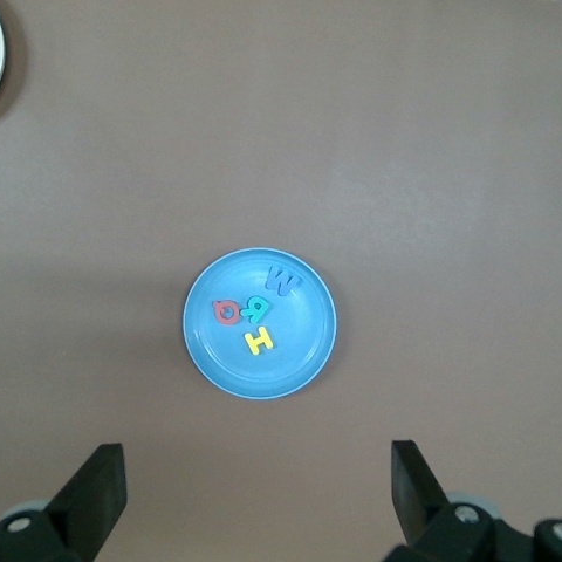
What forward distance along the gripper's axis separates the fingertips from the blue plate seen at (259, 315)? approximately 43.5 cm
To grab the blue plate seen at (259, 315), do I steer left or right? left
